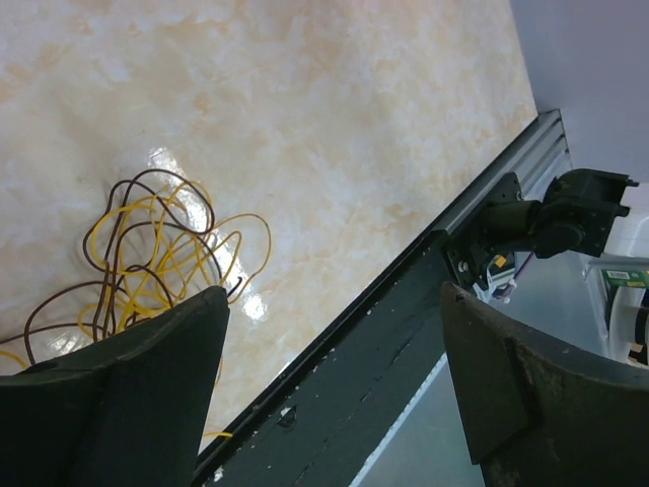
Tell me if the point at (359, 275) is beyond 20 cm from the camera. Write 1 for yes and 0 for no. 1
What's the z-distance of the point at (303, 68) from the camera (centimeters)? ~33.5 cm
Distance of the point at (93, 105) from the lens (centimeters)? ~23.6 cm
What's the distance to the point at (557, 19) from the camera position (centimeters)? ~59.5 cm
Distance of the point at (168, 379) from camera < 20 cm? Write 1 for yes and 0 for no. 1
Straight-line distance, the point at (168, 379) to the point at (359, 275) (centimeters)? ~28.9 cm
